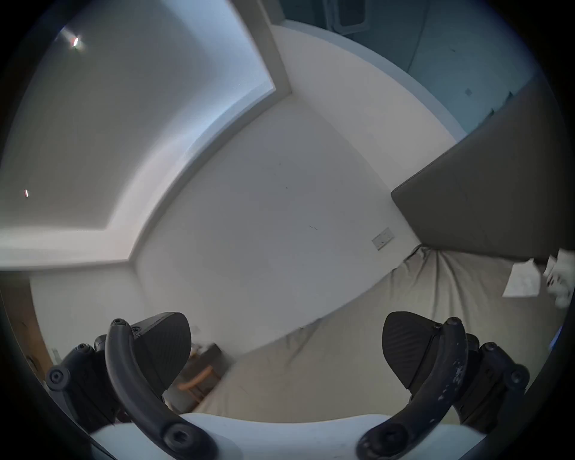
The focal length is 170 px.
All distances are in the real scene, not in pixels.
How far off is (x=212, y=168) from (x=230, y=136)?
0.380 meters

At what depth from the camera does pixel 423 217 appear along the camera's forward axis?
0.832 m

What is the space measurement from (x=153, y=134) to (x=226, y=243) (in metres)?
1.490

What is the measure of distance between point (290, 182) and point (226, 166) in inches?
27.17

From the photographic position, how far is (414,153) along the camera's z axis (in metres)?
0.648

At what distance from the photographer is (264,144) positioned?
4.708 feet

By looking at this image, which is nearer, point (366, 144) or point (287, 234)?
point (366, 144)

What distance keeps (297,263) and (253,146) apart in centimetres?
113.3

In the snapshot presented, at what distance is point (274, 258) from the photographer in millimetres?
1393

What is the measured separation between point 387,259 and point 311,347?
2.789 feet

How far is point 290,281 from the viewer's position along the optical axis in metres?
1.355

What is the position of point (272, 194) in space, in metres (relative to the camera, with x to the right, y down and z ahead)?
(-0.131, -0.299, 1.406)

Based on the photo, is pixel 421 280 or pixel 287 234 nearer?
pixel 421 280

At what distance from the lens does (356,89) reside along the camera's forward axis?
2.149 feet

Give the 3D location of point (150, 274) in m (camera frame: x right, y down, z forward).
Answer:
(-1.938, 0.622, 1.834)

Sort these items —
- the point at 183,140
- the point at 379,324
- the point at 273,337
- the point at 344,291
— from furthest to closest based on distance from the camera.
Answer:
the point at 183,140 > the point at 273,337 > the point at 344,291 > the point at 379,324

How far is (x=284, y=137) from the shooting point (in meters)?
1.388

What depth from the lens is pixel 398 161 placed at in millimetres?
826

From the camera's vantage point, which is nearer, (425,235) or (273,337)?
(425,235)

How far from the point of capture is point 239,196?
1.483 m

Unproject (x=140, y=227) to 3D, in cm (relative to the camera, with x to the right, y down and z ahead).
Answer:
(-203.4, -4.4, 177.6)

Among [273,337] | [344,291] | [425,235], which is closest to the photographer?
[425,235]

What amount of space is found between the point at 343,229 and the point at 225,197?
1094mm
